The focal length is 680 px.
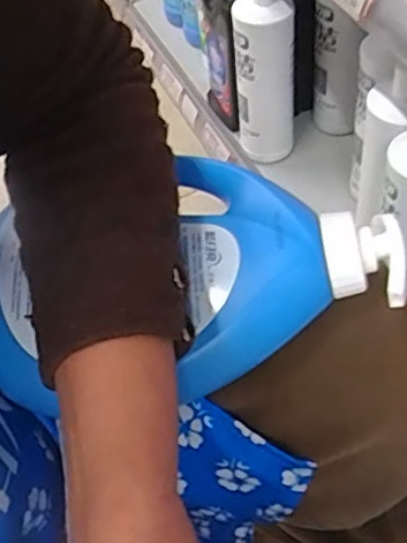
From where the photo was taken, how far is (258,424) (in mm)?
377

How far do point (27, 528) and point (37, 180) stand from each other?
0.574ft

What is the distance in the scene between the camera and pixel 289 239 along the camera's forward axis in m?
0.342

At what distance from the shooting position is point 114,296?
28.4cm

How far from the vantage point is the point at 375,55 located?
0.709 m

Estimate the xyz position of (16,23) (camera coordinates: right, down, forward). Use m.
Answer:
(-0.079, -0.105, 0.284)

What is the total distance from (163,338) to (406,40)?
15.82 inches

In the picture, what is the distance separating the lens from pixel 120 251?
29.3cm

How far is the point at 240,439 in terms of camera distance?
1.235 ft

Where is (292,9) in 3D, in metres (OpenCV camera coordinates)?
(0.108, -0.318, 0.807)

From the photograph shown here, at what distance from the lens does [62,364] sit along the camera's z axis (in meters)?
0.286

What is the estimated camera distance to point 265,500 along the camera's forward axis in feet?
1.314

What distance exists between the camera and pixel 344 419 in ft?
1.195

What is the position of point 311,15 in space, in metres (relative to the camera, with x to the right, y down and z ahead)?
(0.138, -0.326, 0.846)
